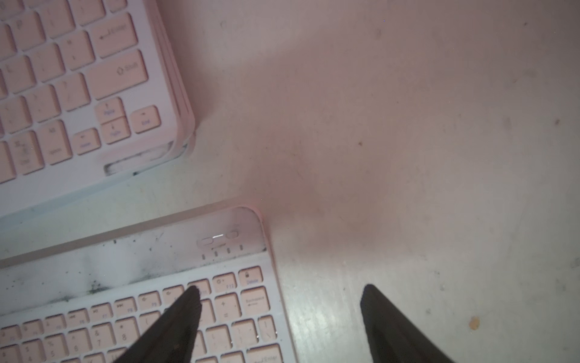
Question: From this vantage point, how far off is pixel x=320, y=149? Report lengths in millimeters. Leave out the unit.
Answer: 124

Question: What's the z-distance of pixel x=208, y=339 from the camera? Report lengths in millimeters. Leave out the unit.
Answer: 132

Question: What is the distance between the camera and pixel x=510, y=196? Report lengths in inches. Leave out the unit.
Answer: 4.6

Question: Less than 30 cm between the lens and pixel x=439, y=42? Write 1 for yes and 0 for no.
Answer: 1

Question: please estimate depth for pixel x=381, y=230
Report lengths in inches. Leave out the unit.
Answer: 4.8

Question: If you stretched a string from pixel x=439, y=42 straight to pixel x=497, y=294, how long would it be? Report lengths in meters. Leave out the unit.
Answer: 0.143

